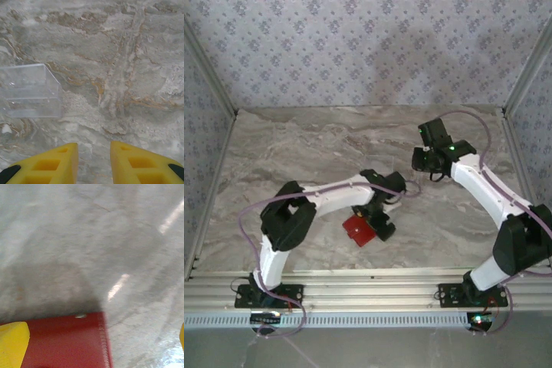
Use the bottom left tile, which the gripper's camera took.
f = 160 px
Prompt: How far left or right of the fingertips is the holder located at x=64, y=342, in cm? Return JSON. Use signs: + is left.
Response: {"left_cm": 2.7}

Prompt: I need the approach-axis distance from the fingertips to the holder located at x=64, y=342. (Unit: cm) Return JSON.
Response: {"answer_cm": 0.5}

